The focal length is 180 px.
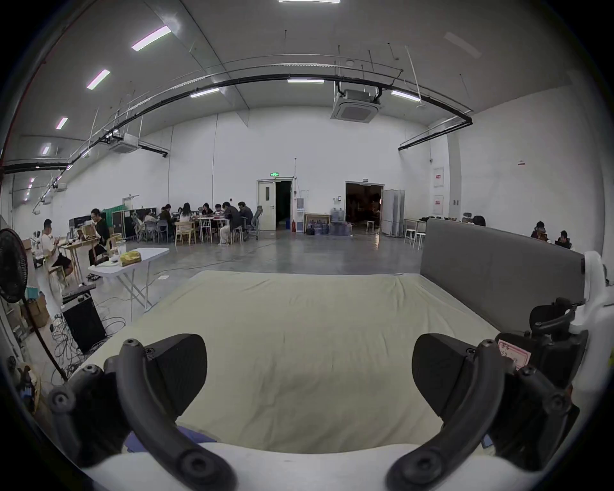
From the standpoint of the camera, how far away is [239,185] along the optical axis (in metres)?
6.801

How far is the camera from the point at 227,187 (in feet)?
22.278

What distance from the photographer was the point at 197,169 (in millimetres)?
6529

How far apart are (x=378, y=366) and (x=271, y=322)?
0.524m

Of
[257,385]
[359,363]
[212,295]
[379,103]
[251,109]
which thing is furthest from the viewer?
[251,109]

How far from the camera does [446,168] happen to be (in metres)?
5.721

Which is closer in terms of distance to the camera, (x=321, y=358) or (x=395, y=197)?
(x=321, y=358)

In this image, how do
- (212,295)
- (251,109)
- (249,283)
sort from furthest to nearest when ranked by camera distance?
(251,109), (249,283), (212,295)

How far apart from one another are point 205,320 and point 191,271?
2.400 meters

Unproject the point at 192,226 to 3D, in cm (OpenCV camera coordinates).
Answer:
(-351.6, -59.0, 486.5)

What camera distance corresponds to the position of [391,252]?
4450 millimetres

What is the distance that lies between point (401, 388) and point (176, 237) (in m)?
5.946

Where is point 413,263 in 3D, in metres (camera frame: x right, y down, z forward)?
(2.308, 0.390, 3.533)

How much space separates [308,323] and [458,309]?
3.021ft

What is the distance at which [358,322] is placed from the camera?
32.65 inches

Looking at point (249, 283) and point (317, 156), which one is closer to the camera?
point (249, 283)

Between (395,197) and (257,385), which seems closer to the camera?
(257,385)

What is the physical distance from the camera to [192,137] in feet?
20.268

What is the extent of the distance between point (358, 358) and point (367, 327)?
0.216m

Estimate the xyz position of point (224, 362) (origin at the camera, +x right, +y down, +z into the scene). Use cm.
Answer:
(-30.8, 43.6, 54.3)

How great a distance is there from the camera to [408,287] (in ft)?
3.887

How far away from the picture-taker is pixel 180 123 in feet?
19.540

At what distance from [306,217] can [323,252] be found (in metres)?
2.736
